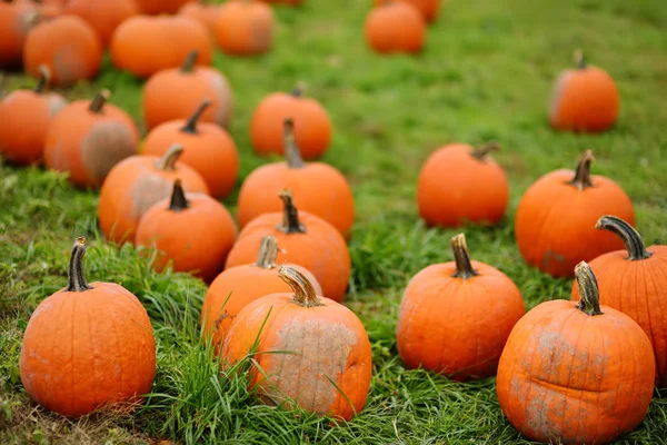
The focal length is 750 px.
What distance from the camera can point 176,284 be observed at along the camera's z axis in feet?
13.5

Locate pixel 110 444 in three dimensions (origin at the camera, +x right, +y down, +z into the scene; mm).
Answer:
(-856, 852, 2871)

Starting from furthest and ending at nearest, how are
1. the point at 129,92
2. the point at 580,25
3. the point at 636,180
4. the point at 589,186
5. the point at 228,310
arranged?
the point at 580,25 → the point at 129,92 → the point at 636,180 → the point at 589,186 → the point at 228,310

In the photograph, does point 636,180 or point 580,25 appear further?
point 580,25

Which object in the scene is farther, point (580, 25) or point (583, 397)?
point (580, 25)

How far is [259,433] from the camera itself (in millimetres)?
3016

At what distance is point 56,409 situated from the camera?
10.2 ft

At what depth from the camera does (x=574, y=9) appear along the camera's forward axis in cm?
1083

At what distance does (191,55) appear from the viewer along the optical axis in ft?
22.5

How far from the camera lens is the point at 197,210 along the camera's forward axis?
181 inches

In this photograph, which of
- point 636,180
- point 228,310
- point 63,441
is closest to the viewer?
point 63,441

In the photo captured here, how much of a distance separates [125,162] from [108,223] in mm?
443

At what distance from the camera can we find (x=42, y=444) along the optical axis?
2797 millimetres

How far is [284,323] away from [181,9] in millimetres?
7134

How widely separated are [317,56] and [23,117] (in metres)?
4.30

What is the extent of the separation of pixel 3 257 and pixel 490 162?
3.52m

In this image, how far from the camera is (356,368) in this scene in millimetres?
3273

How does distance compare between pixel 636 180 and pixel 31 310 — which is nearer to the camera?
pixel 31 310

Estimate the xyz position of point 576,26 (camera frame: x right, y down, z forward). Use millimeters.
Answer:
(3344, -2701, 10289)

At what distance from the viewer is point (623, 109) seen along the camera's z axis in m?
7.89

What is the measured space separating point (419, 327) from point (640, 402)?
1120mm

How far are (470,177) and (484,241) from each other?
51 cm

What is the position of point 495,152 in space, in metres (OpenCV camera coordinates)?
(1.56, -0.67, 7.20)
